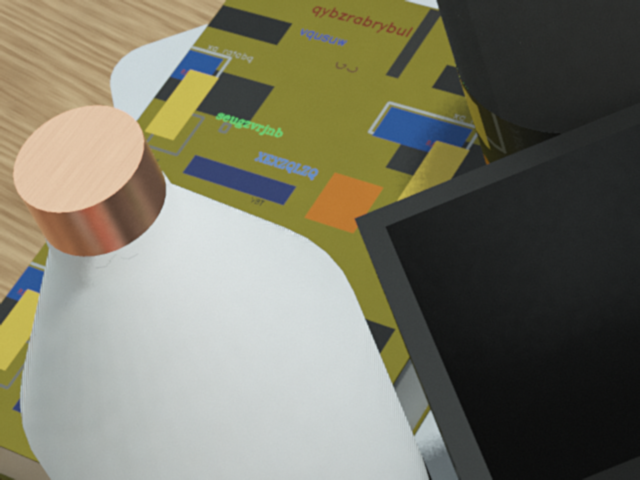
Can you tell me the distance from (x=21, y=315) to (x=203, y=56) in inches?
5.49

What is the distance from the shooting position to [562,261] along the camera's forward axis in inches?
24.96

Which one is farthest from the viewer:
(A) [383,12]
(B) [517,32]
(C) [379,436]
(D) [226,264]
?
(A) [383,12]

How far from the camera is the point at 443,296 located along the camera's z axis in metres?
0.63

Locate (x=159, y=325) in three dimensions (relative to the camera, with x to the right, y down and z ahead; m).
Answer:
(-0.036, 0.019, 0.462)

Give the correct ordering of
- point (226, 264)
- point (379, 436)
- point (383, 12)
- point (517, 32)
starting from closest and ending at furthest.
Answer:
point (226, 264)
point (379, 436)
point (517, 32)
point (383, 12)

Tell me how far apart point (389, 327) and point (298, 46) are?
0.15 metres

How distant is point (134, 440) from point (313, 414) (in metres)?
0.04

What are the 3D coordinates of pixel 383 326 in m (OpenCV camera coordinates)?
(0.023, 0.031, 0.748)

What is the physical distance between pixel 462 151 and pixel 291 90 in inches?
3.29

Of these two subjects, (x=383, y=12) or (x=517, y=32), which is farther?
(x=383, y=12)

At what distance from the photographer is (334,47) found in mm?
842

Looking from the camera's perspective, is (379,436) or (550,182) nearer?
(379,436)

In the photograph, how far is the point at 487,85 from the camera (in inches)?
24.58

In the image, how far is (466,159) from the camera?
786 mm

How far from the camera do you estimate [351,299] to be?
504mm

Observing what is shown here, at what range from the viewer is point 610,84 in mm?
604

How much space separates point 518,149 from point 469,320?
55mm

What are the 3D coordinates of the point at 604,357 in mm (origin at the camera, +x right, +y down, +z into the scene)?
(93, 39, 676)

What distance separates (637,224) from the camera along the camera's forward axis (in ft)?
2.07

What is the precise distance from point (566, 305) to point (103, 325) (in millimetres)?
226

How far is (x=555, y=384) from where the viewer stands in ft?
2.23

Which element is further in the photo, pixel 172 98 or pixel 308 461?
pixel 172 98
